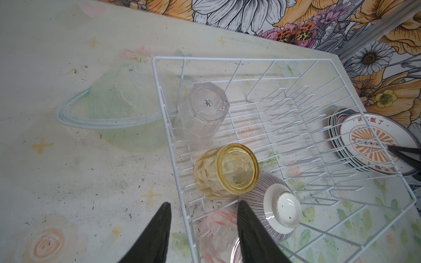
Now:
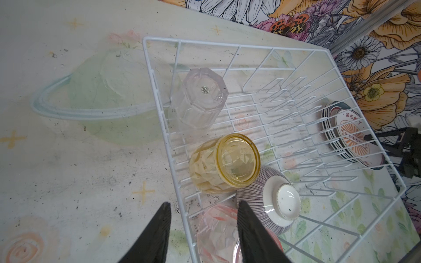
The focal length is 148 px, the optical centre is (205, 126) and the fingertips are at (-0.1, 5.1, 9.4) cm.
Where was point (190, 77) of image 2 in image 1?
[194, 91]
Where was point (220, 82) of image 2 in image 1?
[222, 95]
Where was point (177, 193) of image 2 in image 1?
[180, 197]
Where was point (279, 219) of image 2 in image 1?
[279, 226]
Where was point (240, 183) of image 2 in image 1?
[239, 191]
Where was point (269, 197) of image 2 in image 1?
[269, 205]
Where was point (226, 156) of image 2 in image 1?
[228, 164]
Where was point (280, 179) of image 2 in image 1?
[281, 187]
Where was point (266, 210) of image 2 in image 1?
[266, 217]
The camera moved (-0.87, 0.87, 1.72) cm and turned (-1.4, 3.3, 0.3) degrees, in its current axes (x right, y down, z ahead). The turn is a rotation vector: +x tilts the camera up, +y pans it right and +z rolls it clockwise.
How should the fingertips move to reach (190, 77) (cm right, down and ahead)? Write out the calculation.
Same point in image 1: (194, 91)
Lens distortion: small, but non-square pixels can throw off triangulation
Depth by eye ~ 19.9 cm
Right of the camera ~ -2.0 cm
Down from the camera ~ -6.1 cm
From the fingertips = (right, down, depth) - fingertips = (-2.0, -6.1, 19.9) - (-0.1, 5.1, 9.4) = (-1.9, -11.2, 10.5) cm
Would the fingertips close on that exact spot? no
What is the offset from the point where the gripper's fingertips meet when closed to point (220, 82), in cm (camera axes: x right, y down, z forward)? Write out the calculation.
Same point in image 1: (222, 95)
Lens distortion: small
With the camera's turn undone = (222, 95) rotated by (1.4, -3.3, -0.3) degrees = (213, 91)
Shift in y = 91 - 82 = 9 px, too small to triangulate
Depth by eye ~ 21.5 cm
Right of the camera ~ 2.2 cm
Down from the camera ~ -6.0 cm
From the fingertips = (right, down, depth) - fingertips = (2.2, -6.0, 21.5) - (-0.1, 5.1, 9.4) = (2.3, -11.1, 12.1) cm
Would the fingertips close on that exact spot? no
